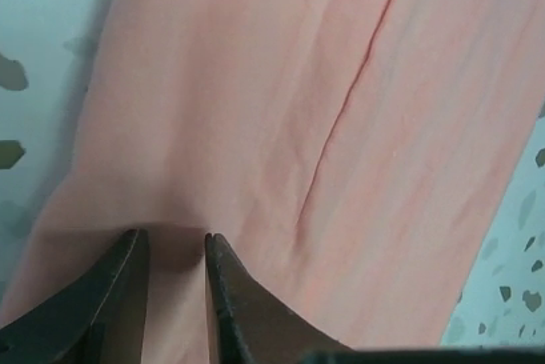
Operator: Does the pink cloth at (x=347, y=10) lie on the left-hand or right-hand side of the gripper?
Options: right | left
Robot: right
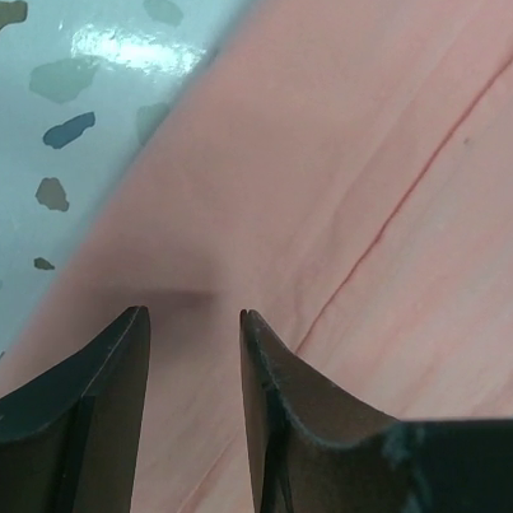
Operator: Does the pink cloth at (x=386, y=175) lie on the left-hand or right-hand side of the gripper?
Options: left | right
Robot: right
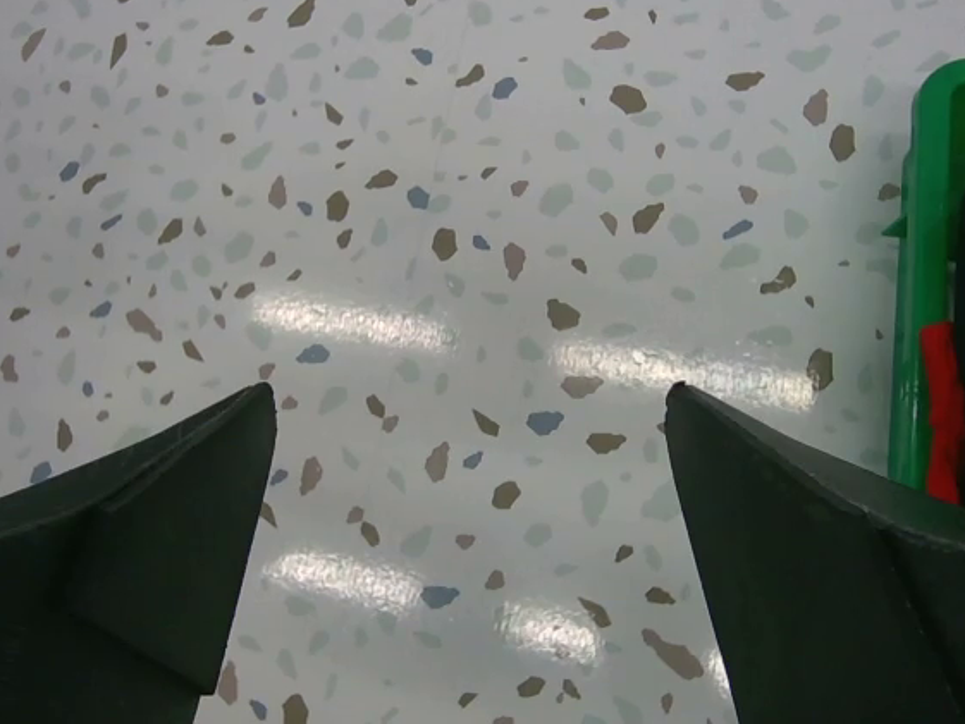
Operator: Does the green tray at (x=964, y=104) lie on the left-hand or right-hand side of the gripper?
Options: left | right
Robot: right
